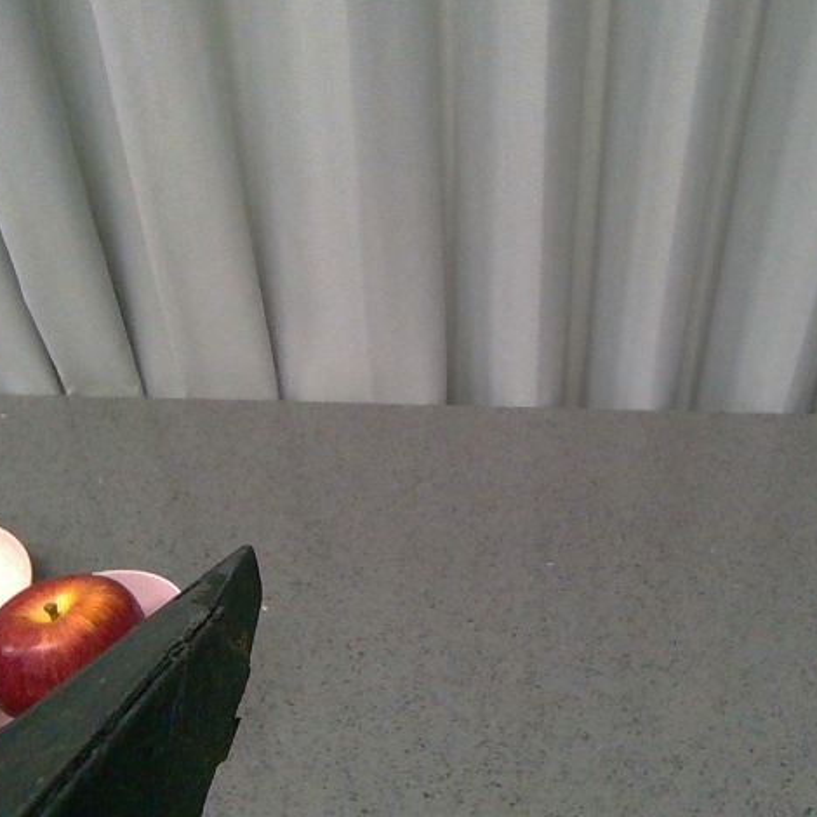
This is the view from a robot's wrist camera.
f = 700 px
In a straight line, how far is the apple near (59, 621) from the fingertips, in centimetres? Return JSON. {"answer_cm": 34.4}
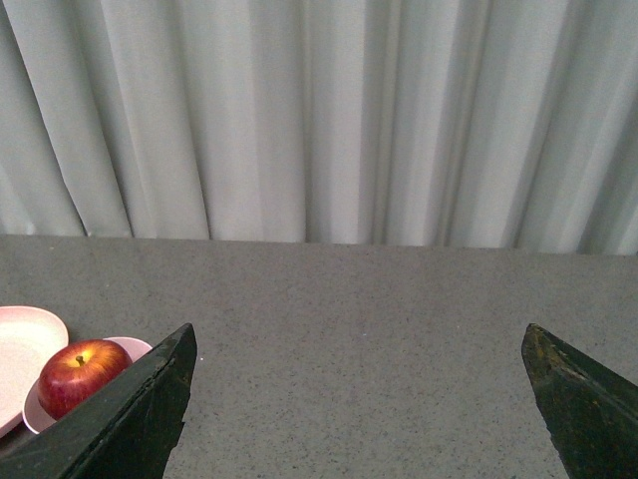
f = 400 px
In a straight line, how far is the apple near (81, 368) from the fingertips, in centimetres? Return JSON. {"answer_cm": 34.2}
